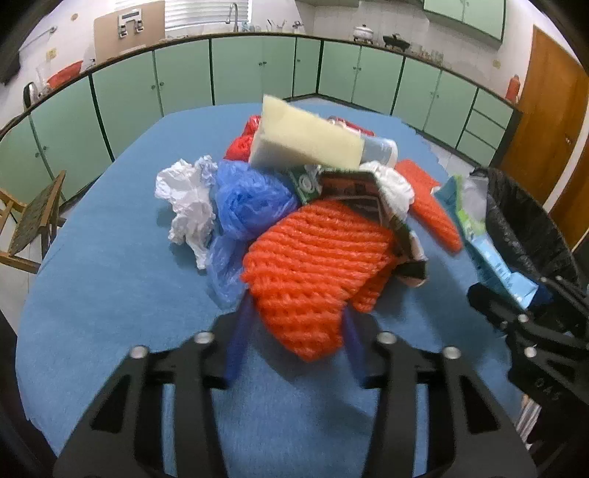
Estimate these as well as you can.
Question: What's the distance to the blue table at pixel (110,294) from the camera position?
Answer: around 13.7 centimetres

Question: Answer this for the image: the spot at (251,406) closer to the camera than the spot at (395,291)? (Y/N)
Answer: Y

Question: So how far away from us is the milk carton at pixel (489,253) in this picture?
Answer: around 10.7 centimetres

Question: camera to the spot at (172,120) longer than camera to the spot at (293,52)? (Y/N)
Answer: N

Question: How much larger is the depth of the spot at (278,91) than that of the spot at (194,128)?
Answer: around 151.2 centimetres

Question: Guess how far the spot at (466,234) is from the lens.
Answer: around 11.2 centimetres

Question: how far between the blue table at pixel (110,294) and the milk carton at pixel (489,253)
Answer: around 28.5 centimetres

